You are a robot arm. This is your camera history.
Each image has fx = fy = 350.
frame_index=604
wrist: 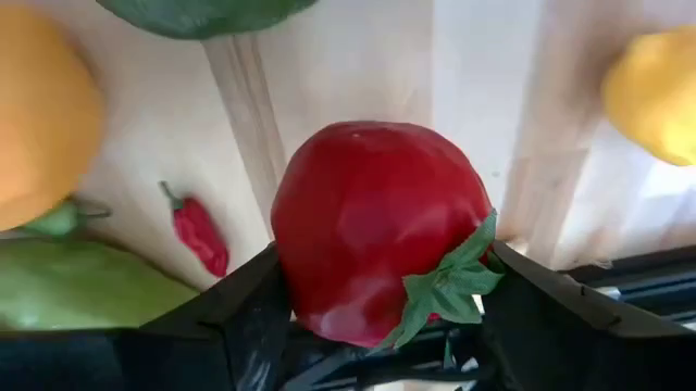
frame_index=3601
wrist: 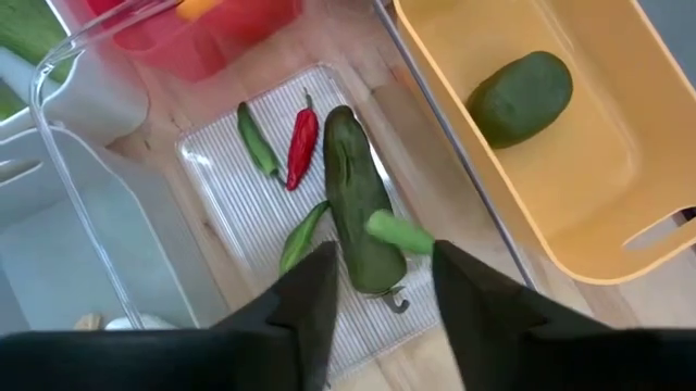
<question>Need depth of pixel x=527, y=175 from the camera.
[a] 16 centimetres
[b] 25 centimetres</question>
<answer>b</answer>
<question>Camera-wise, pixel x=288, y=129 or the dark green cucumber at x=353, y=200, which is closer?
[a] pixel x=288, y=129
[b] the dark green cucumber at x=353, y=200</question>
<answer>b</answer>
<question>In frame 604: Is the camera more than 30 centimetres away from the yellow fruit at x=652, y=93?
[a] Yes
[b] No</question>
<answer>b</answer>
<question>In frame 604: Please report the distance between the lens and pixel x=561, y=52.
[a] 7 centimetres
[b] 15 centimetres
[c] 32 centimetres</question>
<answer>b</answer>
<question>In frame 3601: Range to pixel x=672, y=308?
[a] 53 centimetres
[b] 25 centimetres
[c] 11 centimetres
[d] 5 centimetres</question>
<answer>b</answer>
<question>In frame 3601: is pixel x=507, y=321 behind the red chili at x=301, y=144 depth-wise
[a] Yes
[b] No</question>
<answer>b</answer>
